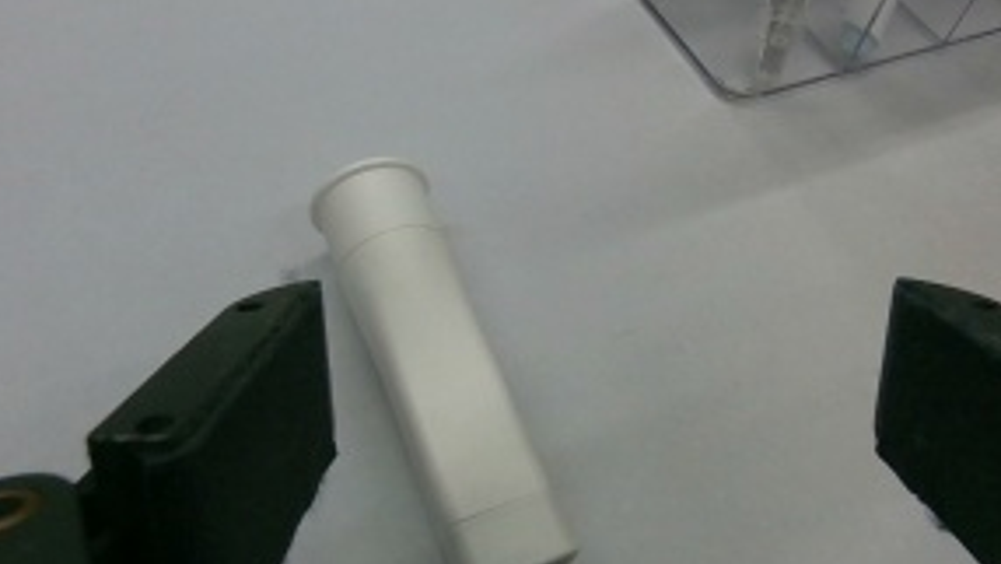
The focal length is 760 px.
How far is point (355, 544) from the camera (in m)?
0.14
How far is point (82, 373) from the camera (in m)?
0.15
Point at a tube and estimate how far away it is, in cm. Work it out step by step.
Position in the image: (442, 376)
Endpoints: (387, 398), (491, 357)
Apparent span = sqrt((491 - 387)^2 + (398 - 357)^2) = 112 px
True span: about 2.1 cm
Distance from the camera = focal length * true span / apparent span = 760 * 2.1 / 112 = 14.2 cm
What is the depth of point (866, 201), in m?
0.20
